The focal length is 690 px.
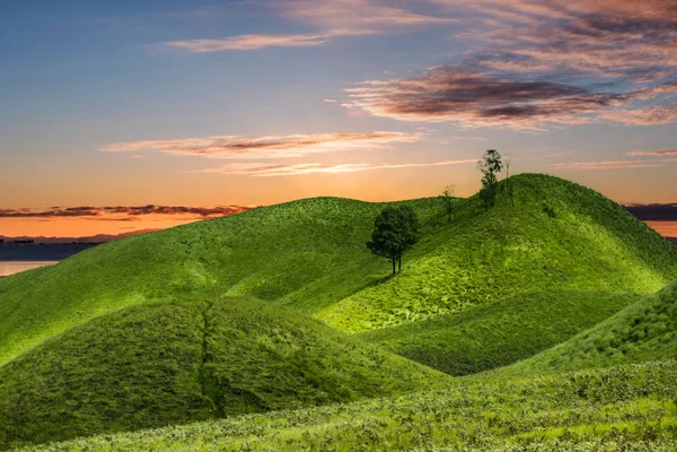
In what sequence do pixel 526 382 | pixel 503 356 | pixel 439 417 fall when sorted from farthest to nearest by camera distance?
pixel 503 356
pixel 526 382
pixel 439 417

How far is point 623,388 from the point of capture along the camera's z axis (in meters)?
33.2

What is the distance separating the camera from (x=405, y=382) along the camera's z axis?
48750 millimetres

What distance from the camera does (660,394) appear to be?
3056cm

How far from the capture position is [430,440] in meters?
26.4

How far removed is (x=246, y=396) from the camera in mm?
45031

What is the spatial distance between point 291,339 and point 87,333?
51.2ft

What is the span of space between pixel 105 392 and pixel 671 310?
147ft

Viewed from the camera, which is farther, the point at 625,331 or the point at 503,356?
the point at 503,356

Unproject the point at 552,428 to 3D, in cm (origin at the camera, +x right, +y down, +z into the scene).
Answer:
(773, 732, 2497)

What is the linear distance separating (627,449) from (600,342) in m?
41.5

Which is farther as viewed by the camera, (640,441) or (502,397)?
(502,397)

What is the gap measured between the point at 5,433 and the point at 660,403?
1456 inches

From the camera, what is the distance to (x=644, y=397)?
30.6 meters

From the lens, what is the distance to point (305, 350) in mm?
50625

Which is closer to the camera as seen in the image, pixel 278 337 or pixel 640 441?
pixel 640 441

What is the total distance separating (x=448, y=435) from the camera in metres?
26.8

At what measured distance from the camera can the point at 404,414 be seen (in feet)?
105

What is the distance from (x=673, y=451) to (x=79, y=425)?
34806 millimetres

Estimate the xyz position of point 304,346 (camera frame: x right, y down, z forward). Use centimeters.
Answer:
(-256, 895, 5144)

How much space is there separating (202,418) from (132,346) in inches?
390

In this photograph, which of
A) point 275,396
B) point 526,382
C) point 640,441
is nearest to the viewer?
point 640,441

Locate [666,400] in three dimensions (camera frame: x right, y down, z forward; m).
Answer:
(13.48, 7.17, 28.41)
